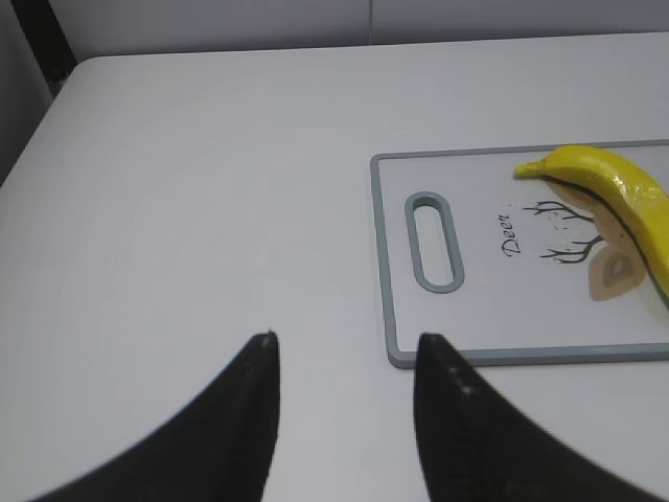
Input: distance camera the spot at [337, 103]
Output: 58.3cm
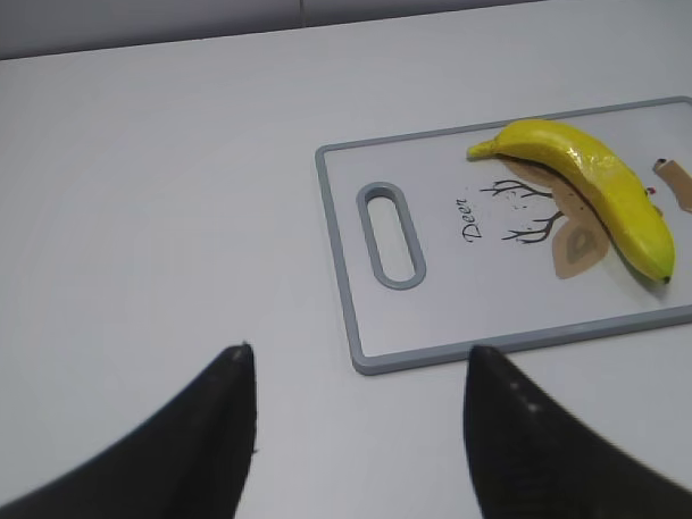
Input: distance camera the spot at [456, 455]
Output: 33.9cm
